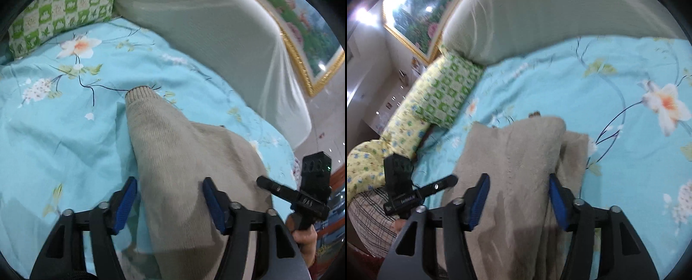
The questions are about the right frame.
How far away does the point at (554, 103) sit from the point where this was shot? 247 mm
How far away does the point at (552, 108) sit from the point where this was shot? 246 mm
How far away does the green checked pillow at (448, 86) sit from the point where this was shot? 513 mm
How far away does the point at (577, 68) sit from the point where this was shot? 236 mm
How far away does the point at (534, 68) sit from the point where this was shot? 330 mm
